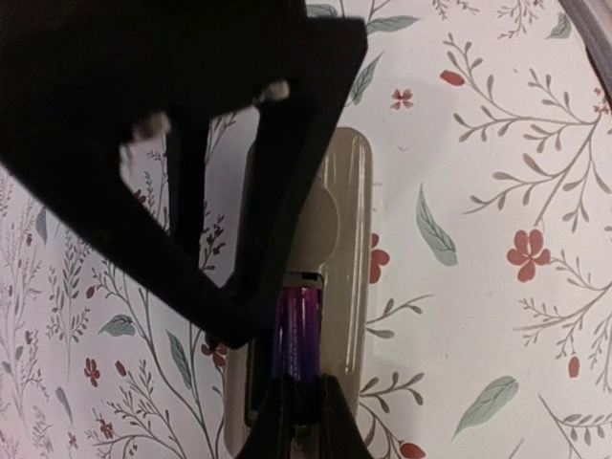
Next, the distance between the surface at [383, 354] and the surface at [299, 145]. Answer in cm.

around 8.4 cm

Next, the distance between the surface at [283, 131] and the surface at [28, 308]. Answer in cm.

around 25.5 cm

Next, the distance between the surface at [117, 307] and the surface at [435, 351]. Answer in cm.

around 15.6 cm

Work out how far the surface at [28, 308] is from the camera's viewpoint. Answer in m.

around 0.185 m

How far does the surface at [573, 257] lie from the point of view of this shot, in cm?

around 9.4 cm

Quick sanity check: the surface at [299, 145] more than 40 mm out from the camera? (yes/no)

yes

